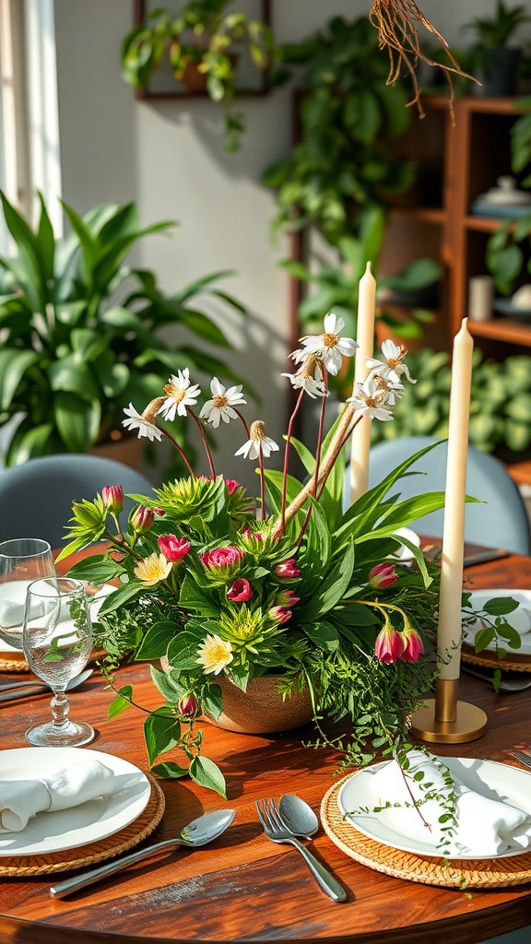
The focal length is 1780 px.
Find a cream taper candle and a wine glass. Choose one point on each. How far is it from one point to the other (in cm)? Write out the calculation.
Cream taper candle: pixel (454, 508), depth ≈ 157.9 cm
Wine glass: pixel (57, 653), depth ≈ 154.8 cm
Difference in the image plane ≈ 37.2 cm
Depth difference = 157.9 − 154.8 = 3.1 cm
Distance = √(difference in the image plane² + depth difference²) = √(37.2² + 3.1²) = 37.3 cm
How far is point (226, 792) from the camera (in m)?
1.55
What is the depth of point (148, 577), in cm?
158.1
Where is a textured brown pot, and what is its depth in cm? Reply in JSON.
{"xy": [261, 707], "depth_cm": 160.2}
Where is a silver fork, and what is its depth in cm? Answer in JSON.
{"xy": [289, 836], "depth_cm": 147.8}
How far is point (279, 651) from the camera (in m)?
1.56
